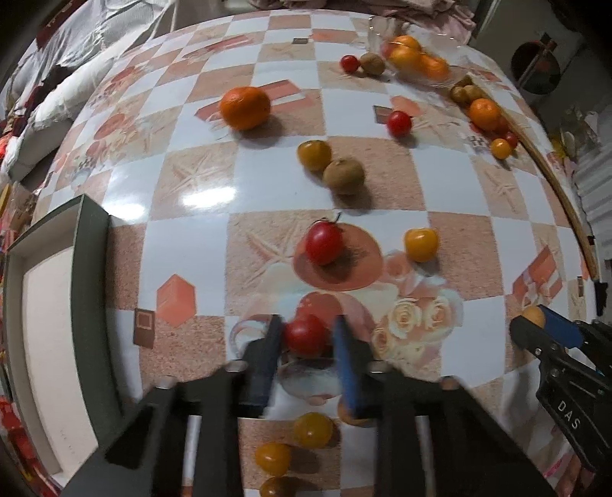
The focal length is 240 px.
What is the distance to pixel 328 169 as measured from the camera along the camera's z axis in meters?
0.130

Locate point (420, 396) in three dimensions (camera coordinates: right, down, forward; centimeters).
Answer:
(3.7, 4.5, 6.2)

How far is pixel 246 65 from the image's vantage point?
0.604ft

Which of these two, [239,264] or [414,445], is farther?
[239,264]

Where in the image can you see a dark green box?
(91, 267)

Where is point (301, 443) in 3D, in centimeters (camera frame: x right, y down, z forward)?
(-0.4, 9.6, 9.8)

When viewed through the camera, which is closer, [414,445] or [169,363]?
[414,445]

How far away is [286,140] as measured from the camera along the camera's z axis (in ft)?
0.512

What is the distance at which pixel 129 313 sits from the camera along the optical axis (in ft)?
0.407

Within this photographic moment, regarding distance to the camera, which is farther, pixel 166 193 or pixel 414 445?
pixel 166 193

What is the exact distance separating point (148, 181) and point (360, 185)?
0.159 metres

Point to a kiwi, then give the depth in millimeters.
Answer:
[343,176], 127 millimeters

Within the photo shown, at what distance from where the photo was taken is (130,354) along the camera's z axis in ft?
0.386

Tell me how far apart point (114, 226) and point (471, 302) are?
27.0 centimetres

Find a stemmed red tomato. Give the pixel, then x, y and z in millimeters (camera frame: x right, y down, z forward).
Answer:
(324, 242), at (8, -9, 119)

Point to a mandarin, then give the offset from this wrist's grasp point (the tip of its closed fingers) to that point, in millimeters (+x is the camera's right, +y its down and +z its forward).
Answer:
[244,107], offset (-44, -141, 3)

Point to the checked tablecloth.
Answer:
[199, 237]

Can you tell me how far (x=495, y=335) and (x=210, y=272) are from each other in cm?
20.1

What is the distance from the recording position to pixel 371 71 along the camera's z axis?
174 millimetres

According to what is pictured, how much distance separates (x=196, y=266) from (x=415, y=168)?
0.167 m

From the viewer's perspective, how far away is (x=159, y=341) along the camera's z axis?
12.1 cm

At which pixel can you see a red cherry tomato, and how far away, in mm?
[305,335], 105 mm

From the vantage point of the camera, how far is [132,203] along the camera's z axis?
143 millimetres
